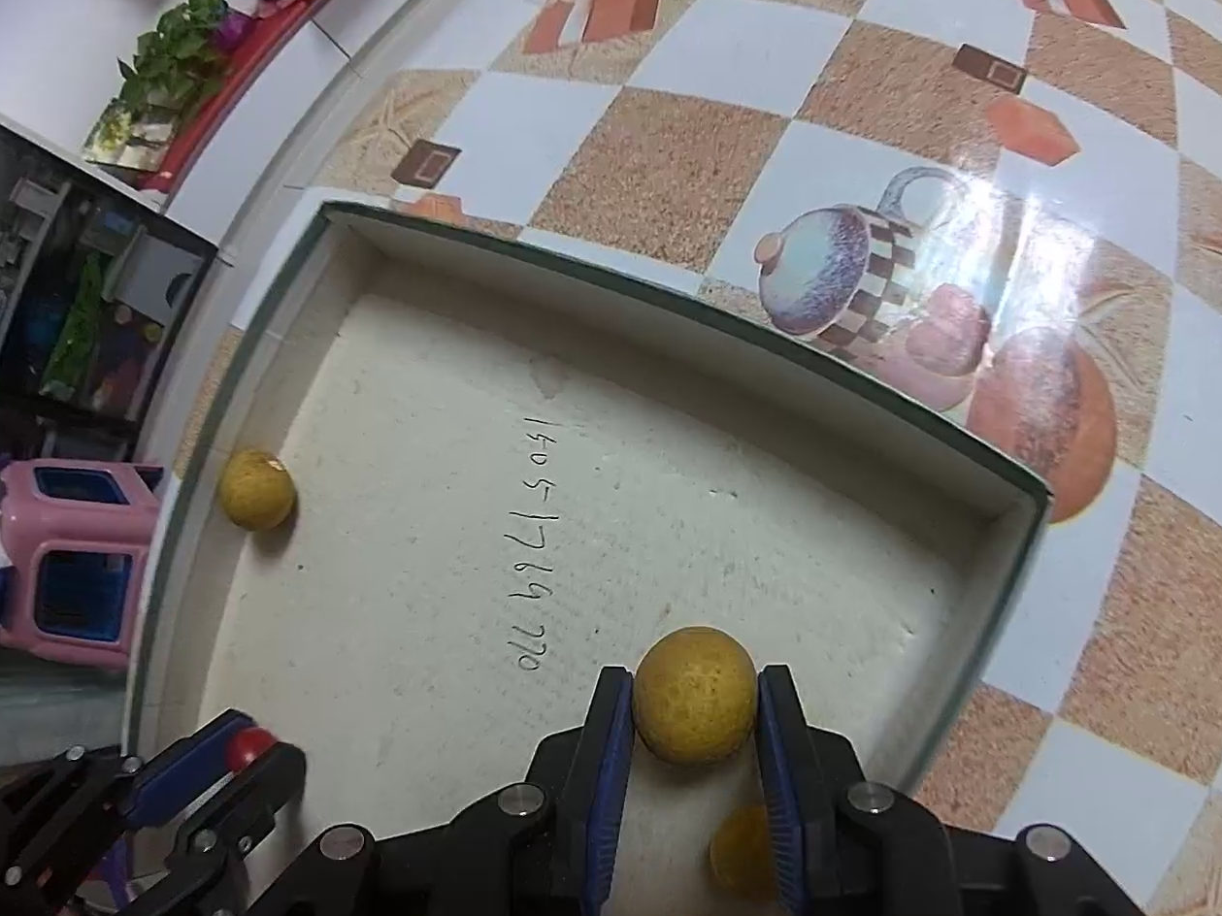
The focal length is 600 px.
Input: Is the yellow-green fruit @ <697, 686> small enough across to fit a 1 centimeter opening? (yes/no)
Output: no
